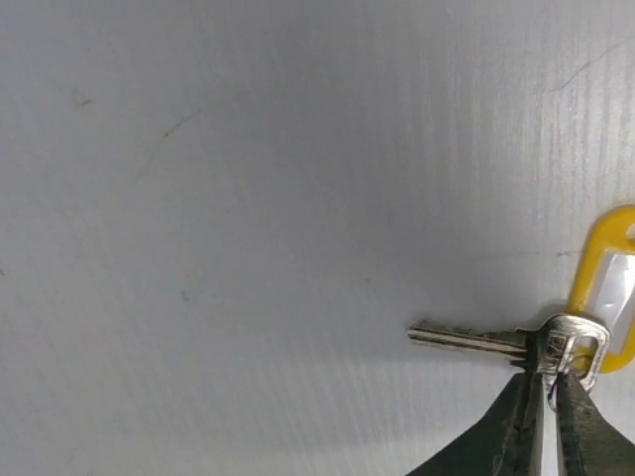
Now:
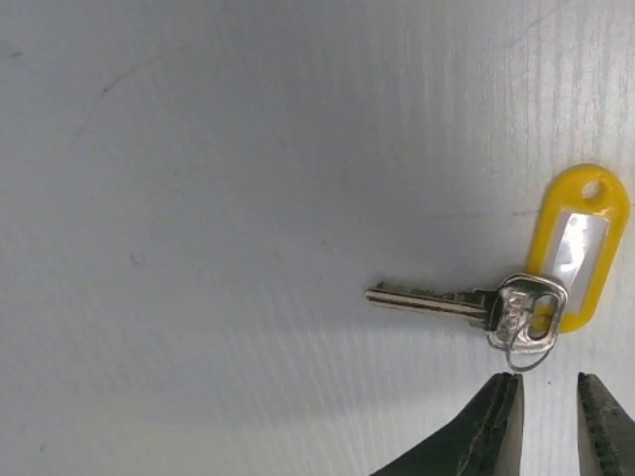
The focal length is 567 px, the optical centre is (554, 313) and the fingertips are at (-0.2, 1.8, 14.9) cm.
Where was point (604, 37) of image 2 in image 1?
out of view
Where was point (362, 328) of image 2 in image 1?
[402, 365]
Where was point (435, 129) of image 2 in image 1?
[481, 170]
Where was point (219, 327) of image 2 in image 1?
[262, 361]
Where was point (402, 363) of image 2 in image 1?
[440, 399]
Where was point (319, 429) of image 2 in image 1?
[354, 462]
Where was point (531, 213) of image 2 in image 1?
[575, 254]
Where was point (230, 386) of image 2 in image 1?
[270, 419]
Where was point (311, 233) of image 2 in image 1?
[356, 271]
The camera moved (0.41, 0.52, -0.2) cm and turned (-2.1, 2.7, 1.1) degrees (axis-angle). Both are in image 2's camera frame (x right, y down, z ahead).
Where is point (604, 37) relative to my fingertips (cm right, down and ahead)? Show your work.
In image 1: out of view, so can't triangulate
Estimated depth ≈ 12.9 cm
Right of the camera = (x - centre x) · depth / focal length = (604 - 554) · 12.9 / 567 = 1.1 cm
Down from the camera = (y - centre y) · depth / focal length = (37 - 313) · 12.9 / 567 = -6.3 cm
Offset = (right, down, depth) - fingertips = (1.1, -6.3, 12.9) - (-0.2, 1.8, 14.9) = (1.3, -8.1, -2.0) cm
Would the fingertips close on that exact spot? no
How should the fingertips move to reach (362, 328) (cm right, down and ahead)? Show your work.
In image 1: (402, 365)
Lens distortion: small
With the camera's turn undone = (402, 365) rotated by (2.1, -2.7, -1.1) degrees = (374, 348)
Shift in y = 348 - 328 = 20 px
Pixels from centre = 348 - 313 = 35 px
Depth = (focal length · move down - pixels from centre · move ahead) / shift = (567 · 0.52 - 35 · (-0.2)) / 20 = (294.84 - (-7)) / 20 = 301.84 / 20 = 15.1 cm
Right of the camera = (x - centre x) · depth / focal length = (362 - 554) · 15.1 / 567 = -5.1 cm
Down from the camera = (y - centre y) · depth / focal length = (328 - 313) · 15.1 / 567 = 0.4 cm
Offset = (right, down, depth) - fingertips = (-5.1, 0.4, 15.1) - (-0.2, 1.8, 14.9) = (-4.9, -1.4, 0.2) cm
Would the fingertips close on that exact spot? maybe
